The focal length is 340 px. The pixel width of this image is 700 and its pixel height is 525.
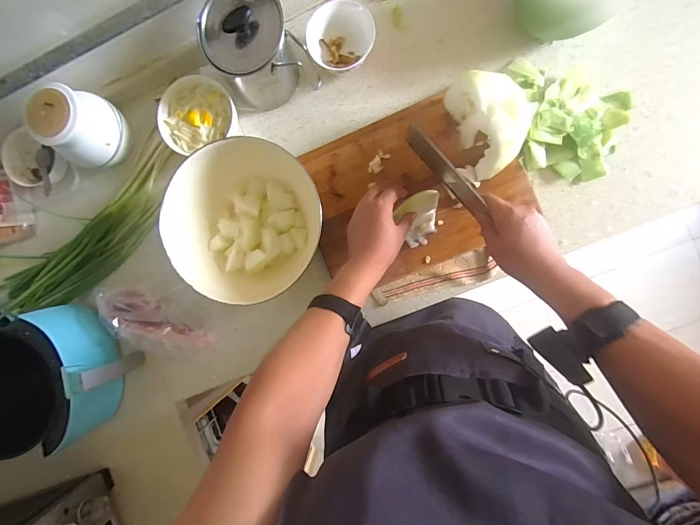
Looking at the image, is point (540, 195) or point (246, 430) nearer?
point (246, 430)

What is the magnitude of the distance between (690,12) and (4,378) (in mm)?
1418

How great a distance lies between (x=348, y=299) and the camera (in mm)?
416

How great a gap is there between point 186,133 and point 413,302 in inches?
20.21

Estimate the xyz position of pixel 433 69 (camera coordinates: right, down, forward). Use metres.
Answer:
(0.151, -0.351, 0.630)

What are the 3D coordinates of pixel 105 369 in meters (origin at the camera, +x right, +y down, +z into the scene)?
(-0.440, 0.193, 0.578)

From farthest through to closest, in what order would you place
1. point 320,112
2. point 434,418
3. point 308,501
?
point 320,112, point 434,418, point 308,501

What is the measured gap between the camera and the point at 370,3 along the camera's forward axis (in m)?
0.617

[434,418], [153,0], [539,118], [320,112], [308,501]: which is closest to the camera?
[308,501]

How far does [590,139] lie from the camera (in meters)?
0.582

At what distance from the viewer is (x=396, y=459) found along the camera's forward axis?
0.766ft

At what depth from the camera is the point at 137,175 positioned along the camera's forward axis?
0.656 meters

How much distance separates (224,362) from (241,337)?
0.058 meters

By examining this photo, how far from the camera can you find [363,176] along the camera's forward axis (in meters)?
0.601

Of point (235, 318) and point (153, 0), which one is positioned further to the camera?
point (235, 318)

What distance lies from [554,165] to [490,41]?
0.798 feet

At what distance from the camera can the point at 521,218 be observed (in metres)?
0.438

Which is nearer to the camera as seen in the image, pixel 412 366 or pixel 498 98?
pixel 412 366

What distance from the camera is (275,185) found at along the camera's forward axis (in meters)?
0.600

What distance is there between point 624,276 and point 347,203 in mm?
1641

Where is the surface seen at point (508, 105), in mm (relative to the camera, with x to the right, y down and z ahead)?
(226, -223, 496)

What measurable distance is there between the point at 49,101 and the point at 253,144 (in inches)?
13.11

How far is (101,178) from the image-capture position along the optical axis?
702 millimetres
